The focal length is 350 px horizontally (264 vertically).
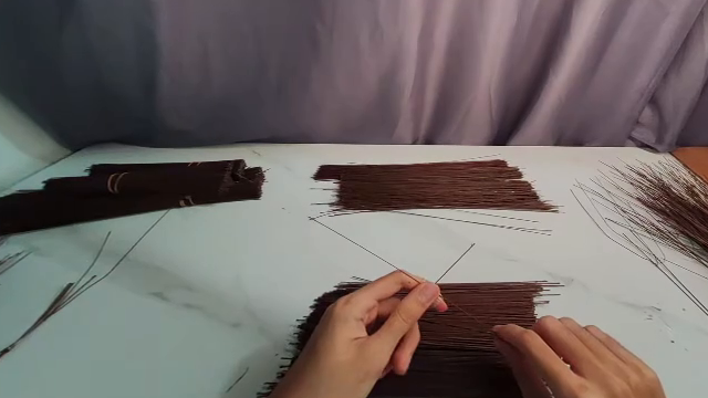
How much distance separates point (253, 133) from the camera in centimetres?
65.0

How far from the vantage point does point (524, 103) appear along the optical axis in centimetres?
52.6

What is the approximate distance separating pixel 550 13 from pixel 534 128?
24.8 cm

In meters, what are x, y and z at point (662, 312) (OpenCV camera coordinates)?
(0.300, 0.150, 0.340)

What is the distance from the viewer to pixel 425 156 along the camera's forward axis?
0.57 m

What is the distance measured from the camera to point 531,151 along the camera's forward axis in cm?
55.1

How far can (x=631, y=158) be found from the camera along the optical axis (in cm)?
50.6

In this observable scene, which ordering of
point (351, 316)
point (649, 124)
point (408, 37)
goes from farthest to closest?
1. point (649, 124)
2. point (408, 37)
3. point (351, 316)

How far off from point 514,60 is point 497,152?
8.27 inches

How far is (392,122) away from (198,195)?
0.30m

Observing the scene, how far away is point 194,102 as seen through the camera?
582mm

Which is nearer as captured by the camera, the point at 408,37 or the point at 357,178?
the point at 408,37

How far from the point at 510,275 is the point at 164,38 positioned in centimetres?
57.6

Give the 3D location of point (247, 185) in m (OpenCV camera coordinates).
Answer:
(-0.143, -0.030, 0.542)

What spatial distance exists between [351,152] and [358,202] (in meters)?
0.15

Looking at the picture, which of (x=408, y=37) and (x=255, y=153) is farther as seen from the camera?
(x=255, y=153)

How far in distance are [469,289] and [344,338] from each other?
0.532 feet

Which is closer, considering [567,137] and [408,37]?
[408,37]

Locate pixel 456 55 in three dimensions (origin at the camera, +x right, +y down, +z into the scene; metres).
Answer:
(0.144, -0.273, 0.445)

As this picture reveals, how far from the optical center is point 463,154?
0.56m

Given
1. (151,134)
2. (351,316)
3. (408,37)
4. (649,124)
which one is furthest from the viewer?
(151,134)

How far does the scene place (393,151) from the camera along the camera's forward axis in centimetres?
60.1

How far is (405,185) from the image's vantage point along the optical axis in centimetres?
51.9
